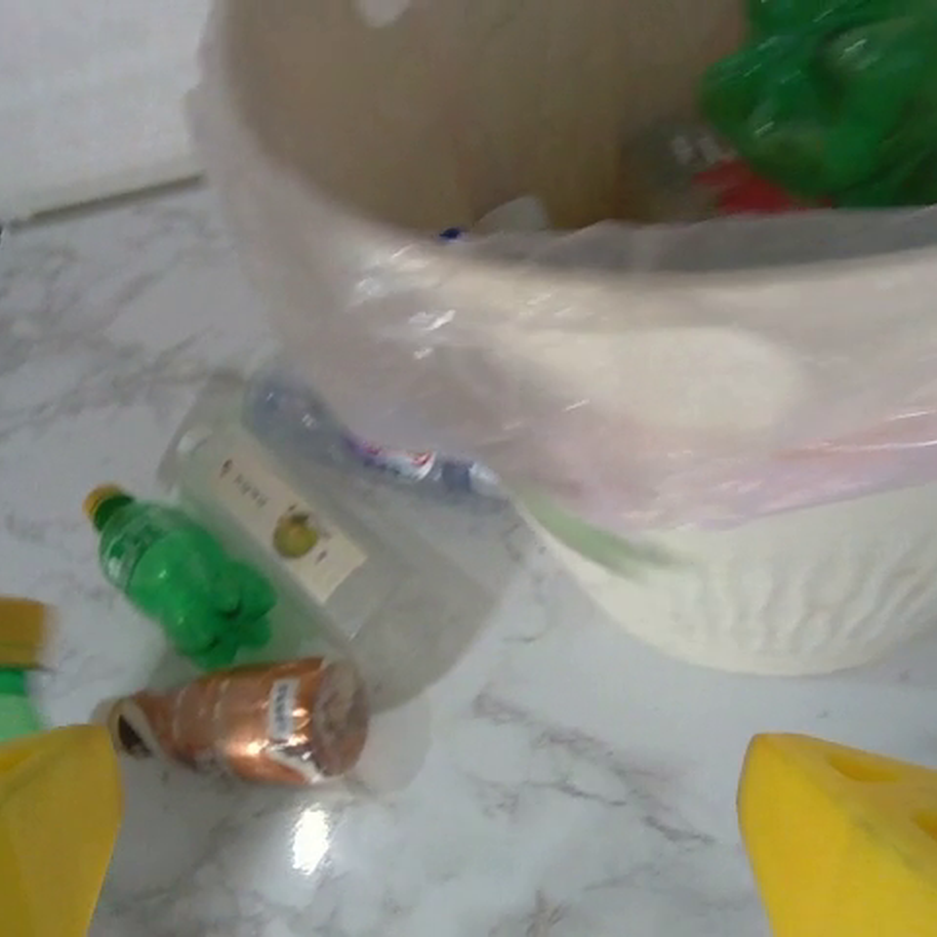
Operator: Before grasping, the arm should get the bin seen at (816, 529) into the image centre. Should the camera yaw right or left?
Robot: Right
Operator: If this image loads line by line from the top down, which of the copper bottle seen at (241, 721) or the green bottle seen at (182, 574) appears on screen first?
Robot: The green bottle
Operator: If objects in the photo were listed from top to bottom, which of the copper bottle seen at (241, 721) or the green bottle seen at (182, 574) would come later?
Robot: The copper bottle
